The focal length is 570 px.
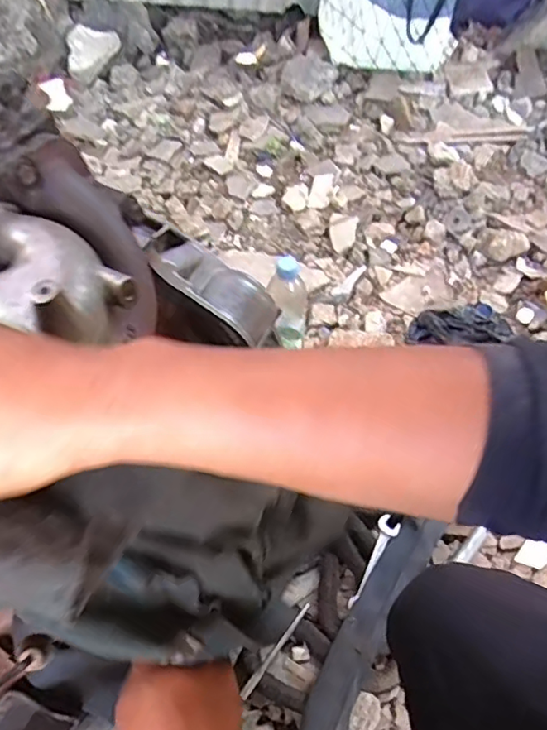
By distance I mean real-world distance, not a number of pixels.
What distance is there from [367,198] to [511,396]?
3.848 ft

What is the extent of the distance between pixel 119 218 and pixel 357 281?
0.79m

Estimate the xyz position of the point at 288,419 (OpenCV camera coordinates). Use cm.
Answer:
(0.6, 2.3, 23.4)

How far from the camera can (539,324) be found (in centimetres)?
106.0

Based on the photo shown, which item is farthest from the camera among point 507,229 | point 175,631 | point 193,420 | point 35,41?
point 35,41

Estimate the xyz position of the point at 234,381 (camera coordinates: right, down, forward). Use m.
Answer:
(-0.016, 0.008, 0.239)

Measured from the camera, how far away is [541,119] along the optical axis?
143.0cm

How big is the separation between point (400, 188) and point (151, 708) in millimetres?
1264

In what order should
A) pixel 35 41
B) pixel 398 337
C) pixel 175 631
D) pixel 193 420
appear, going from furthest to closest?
pixel 35 41 > pixel 398 337 > pixel 175 631 > pixel 193 420

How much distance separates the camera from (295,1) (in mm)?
1713

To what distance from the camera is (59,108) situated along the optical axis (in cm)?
156.1

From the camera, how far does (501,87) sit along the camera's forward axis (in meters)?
1.51

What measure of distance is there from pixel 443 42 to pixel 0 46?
3.543 feet

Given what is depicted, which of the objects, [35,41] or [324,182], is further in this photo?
[35,41]

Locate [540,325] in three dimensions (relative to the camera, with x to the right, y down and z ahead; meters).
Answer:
(0.496, -0.069, 1.056)

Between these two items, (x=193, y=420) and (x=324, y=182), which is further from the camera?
(x=324, y=182)

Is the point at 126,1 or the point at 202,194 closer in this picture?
the point at 202,194

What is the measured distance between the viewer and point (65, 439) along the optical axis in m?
0.21

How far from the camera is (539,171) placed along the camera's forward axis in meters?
1.34

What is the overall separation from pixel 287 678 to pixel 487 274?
861 millimetres

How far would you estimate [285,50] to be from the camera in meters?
1.66

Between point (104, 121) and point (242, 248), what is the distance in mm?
578

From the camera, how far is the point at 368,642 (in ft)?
2.19
